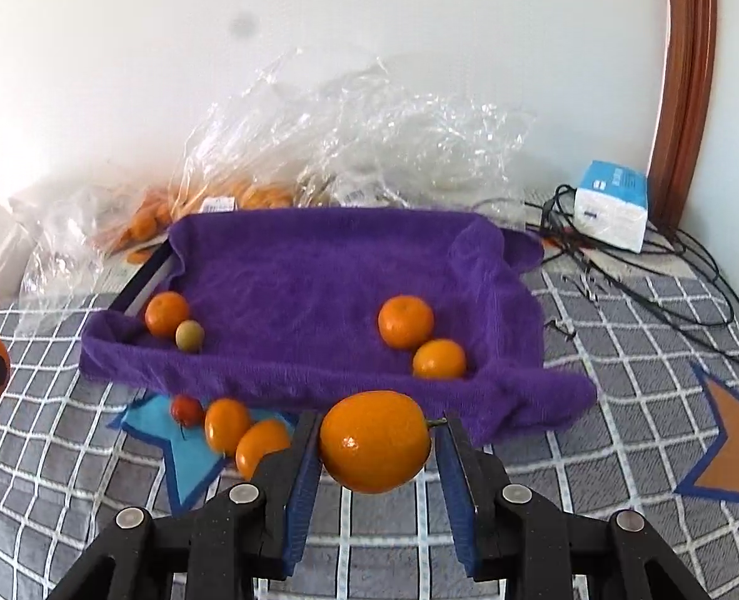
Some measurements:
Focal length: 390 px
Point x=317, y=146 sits 17.6 inches from the camera.
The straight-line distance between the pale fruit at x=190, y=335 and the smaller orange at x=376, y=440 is 9.0 inches.
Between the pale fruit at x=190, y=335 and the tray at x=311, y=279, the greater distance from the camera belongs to the tray.
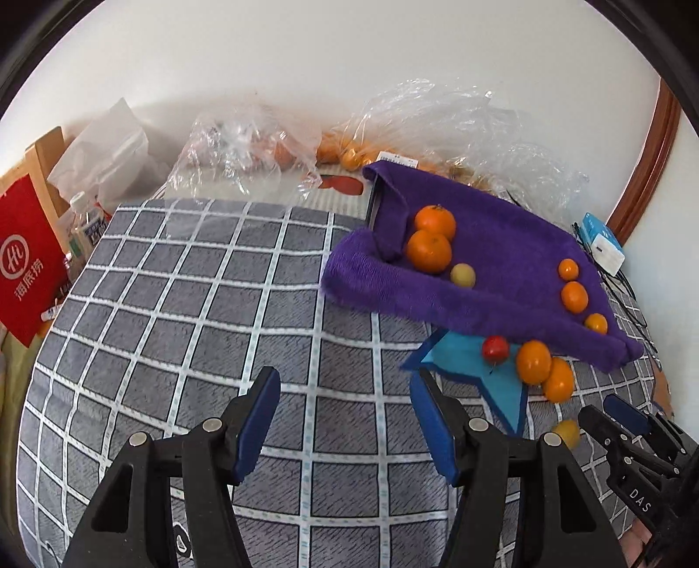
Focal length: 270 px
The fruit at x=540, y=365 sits 6.5 inches from the camera.
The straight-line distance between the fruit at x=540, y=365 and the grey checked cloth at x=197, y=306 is 10.4 inches.
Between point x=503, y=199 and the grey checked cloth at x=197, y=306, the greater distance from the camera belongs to point x=503, y=199.
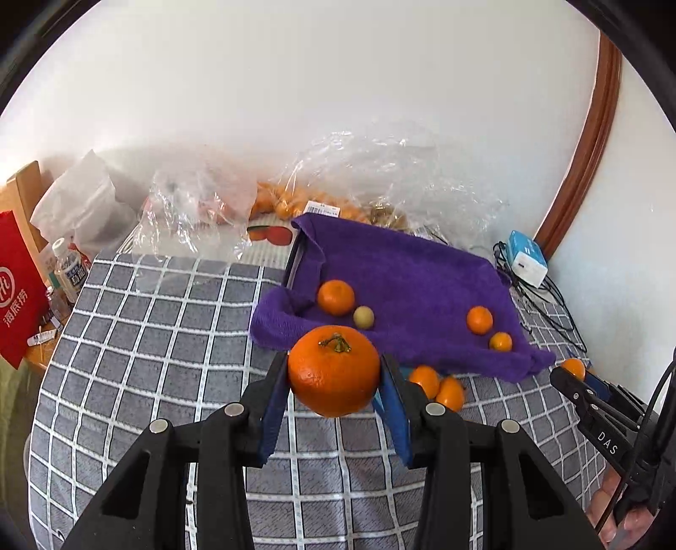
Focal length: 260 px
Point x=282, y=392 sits 3.7 inches from the camera.
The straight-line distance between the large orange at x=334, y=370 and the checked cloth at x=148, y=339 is 9.0 inches.
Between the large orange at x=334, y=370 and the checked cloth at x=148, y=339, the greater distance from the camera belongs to the checked cloth.
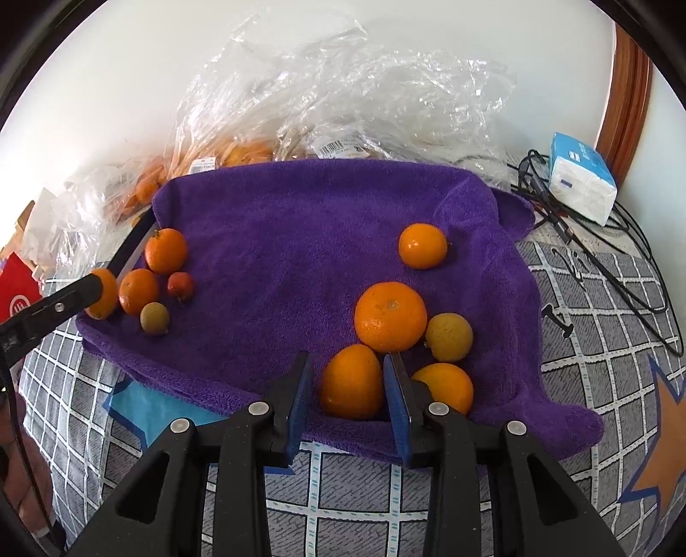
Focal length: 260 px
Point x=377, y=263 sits 7.2 inches from the camera.
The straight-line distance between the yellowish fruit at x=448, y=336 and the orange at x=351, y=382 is 2.2 inches.
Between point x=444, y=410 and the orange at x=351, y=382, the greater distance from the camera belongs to the orange at x=351, y=382.
